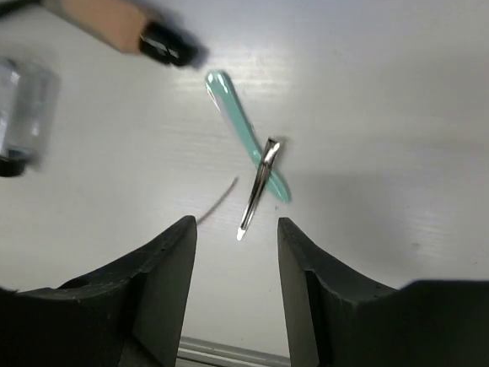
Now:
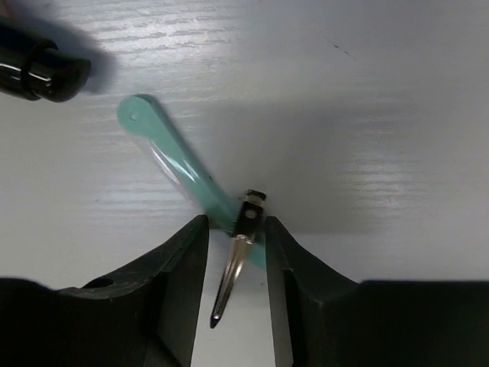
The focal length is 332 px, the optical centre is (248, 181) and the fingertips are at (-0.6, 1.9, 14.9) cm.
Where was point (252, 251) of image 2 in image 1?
[270, 183]
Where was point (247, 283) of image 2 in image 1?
[266, 206]
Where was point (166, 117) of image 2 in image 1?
[232, 87]
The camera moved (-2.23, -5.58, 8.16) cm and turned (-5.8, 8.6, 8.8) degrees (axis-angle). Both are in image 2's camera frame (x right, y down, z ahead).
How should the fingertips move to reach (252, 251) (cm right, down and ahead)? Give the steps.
Same point in image 1: (270, 183)
Lens distortion: small
Without the rotation = (270, 183) rotated by (5.8, -8.6, -8.8) degrees = (218, 150)
Shift in y = 150 - 251 = -101 px
Pixels from centre = 150 - 181 = -31 px
Depth = (focal length * move down - pixels from centre * move ahead) / shift = (332 * (-5.58) - (-31) * 8.16) / (-101) = (-1852.56 - (-252.96)) / (-101) = -1599.6 / (-101) = 15.8 cm
Right of the camera = (x - centre x) * depth / focal length = (252 - 248) * 15.8 / 332 = 0.2 cm
Down from the camera = (y - centre y) * depth / focal length = (251 - 181) * 15.8 / 332 = 3.3 cm
Offset = (right, down, depth) - fingertips = (0.2, 3.3, 15.8) - (-0.6, 1.9, 14.9) = (0.8, 1.4, 0.9) cm
Would closing now pinch that exact spot? maybe
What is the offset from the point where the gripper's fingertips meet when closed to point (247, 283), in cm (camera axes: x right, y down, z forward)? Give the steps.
Same point in image 1: (266, 206)
Lens distortion: small
Without the rotation = (266, 206) rotated by (5.8, -8.6, -8.8) degrees = (217, 173)
Shift in y = 173 - 283 = -110 px
Pixels from centre = 173 - 181 = -8 px
Depth = (focal length * move down - pixels from centre * move ahead) / shift = (332 * (-5.58) - (-8) * 8.16) / (-110) = (-1852.56 - (-65.28)) / (-110) = -1787.28 / (-110) = 16.2 cm
Right of the camera = (x - centre x) * depth / focal length = (247 - 248) * 16.2 / 332 = 0.0 cm
Down from the camera = (y - centre y) * depth / focal length = (283 - 181) * 16.2 / 332 = 5.0 cm
Offset = (right, down, depth) - fingertips = (0.0, 5.0, 16.2) - (-0.6, 1.9, 14.9) = (0.6, 3.1, 1.3) cm
Would closing now pinch that exact spot? no
